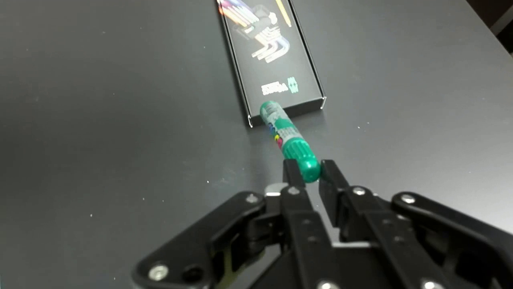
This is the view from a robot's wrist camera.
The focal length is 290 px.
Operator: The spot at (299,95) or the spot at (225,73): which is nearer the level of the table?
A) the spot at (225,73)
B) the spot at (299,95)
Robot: A
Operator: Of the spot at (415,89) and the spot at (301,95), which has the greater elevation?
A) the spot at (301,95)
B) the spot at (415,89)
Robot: A
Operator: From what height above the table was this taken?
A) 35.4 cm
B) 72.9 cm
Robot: A
